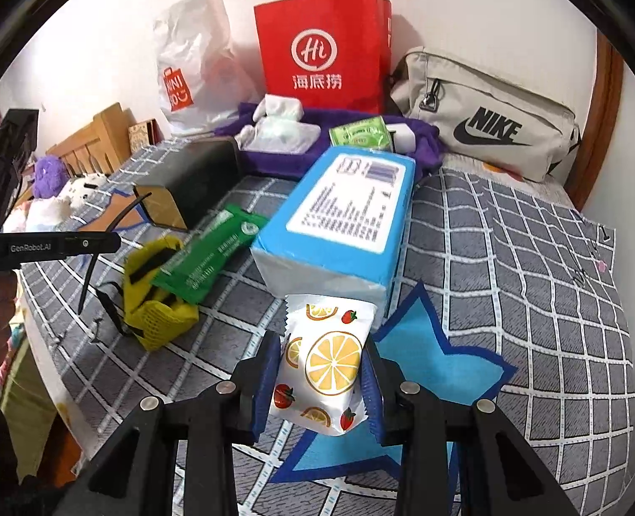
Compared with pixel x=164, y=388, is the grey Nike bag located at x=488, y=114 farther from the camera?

Yes

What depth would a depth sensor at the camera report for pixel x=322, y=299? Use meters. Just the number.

0.127

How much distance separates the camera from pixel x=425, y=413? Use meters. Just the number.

0.061

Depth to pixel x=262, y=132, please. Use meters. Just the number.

0.387

